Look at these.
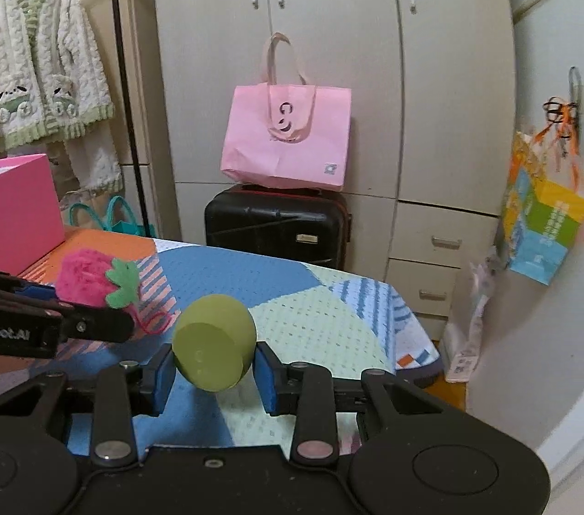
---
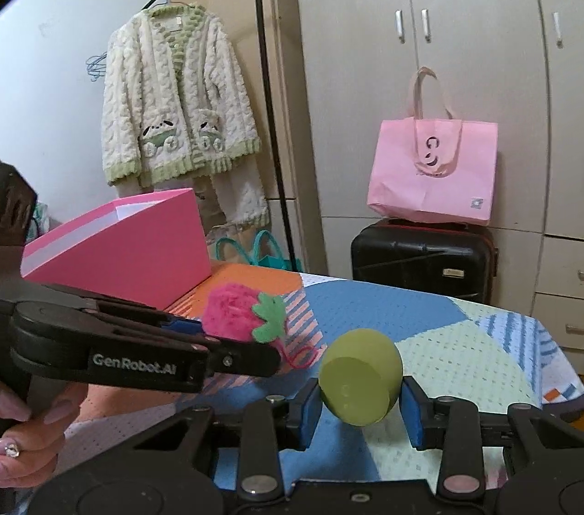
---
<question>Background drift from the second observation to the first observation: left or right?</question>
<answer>left</answer>
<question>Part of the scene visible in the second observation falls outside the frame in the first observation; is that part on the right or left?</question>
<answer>left</answer>
